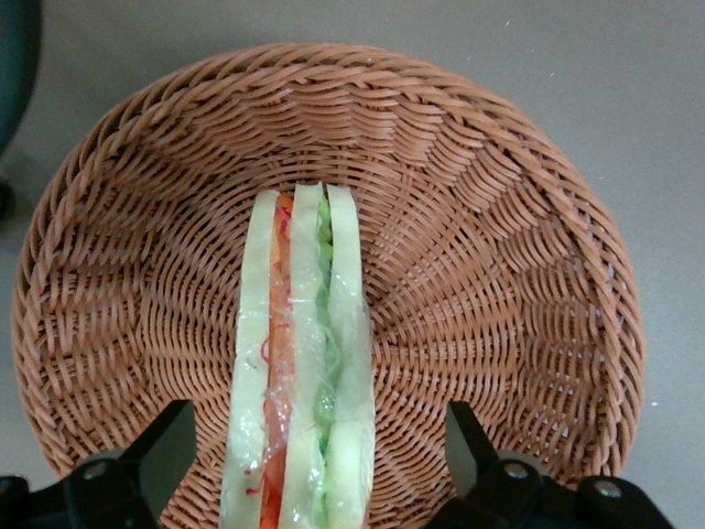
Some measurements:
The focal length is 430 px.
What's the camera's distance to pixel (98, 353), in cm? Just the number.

23.2

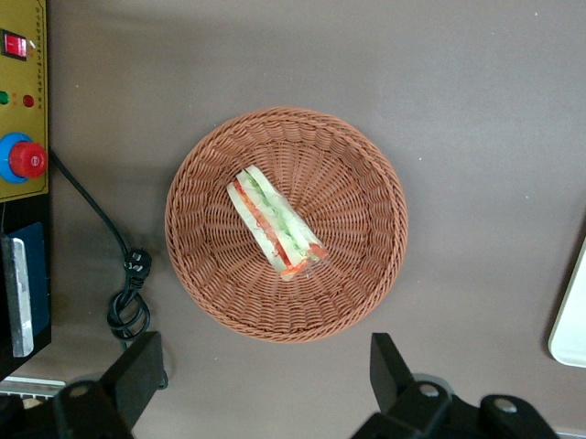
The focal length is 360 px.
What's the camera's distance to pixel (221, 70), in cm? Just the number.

44.3

